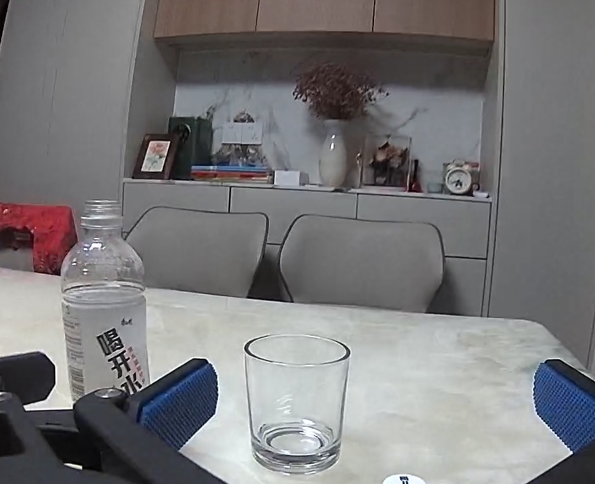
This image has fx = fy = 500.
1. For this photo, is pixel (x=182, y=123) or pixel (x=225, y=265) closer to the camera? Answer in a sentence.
From the camera's viewpoint, the closer of pixel (x=182, y=123) and pixel (x=225, y=265) is pixel (x=225, y=265).
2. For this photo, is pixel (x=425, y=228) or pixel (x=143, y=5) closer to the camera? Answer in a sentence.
From the camera's viewpoint, the closer of pixel (x=425, y=228) and pixel (x=143, y=5) is pixel (x=425, y=228).
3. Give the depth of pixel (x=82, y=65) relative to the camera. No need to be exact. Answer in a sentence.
The camera is separated from pixel (x=82, y=65) by 1.7 meters.
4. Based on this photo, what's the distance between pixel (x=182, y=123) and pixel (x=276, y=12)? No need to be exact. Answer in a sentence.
The straight-line distance between pixel (x=182, y=123) and pixel (x=276, y=12) is 0.5 meters.
